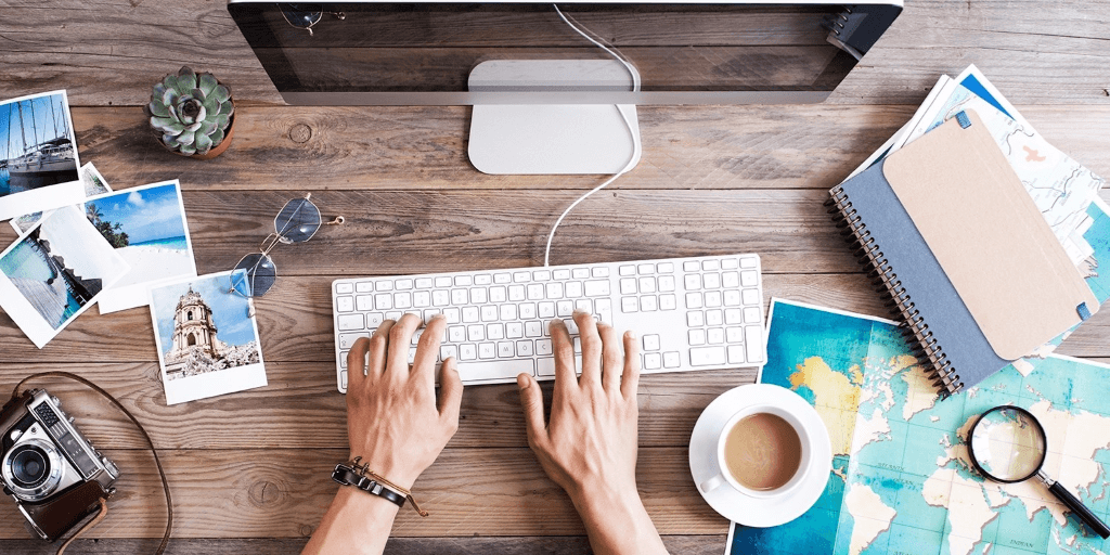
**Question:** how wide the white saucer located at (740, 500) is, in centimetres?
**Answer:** About 14.1 cm.

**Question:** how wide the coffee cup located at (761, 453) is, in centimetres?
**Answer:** About 9.2 cm.

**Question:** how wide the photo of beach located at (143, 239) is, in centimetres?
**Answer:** About 9.5 cm.

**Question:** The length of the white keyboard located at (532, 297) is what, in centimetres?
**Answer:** 42.1 cm or so.

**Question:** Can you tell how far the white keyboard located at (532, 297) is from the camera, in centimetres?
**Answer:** The white keyboard located at (532, 297) sits about 77.9 cm away.

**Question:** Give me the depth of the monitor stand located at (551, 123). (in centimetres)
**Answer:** Around 79.3 cm.

